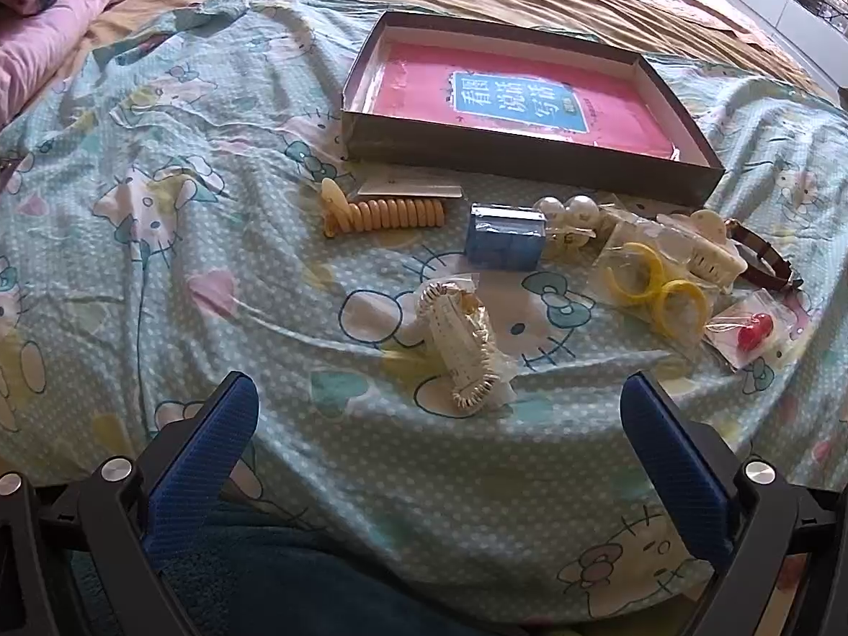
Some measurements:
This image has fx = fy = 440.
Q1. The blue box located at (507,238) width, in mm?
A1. 43mm wide.

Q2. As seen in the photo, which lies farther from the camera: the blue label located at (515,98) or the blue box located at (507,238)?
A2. The blue label, by depth.

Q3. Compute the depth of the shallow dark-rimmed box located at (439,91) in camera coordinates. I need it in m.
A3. Depth: 0.378m.

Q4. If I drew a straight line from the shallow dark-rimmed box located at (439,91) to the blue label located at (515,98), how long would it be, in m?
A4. It comes to 0.070m.

